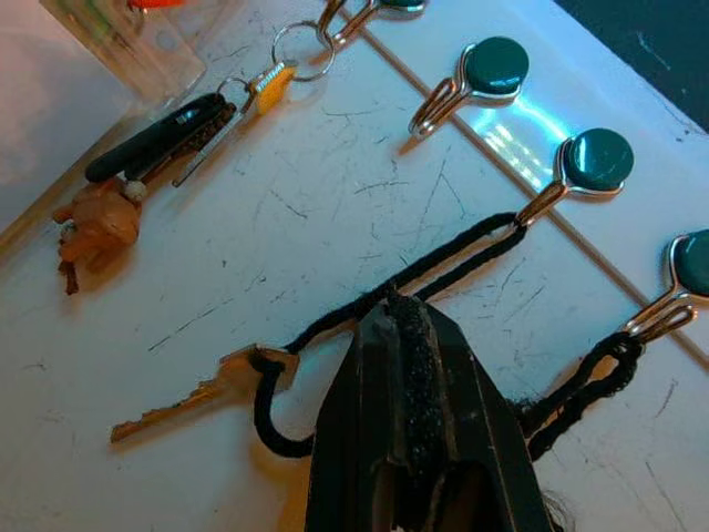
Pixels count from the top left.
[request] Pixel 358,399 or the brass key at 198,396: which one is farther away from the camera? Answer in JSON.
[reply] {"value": "brass key at 198,396"}
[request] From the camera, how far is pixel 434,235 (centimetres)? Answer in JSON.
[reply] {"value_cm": 13.2}
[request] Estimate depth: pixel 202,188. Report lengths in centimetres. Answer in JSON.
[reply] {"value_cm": 14.1}
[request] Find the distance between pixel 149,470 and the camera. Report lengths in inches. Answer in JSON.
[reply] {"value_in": 4.7}
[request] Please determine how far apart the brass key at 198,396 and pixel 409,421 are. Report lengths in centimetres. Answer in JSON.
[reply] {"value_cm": 7.4}
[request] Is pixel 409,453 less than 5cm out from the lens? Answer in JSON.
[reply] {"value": false}
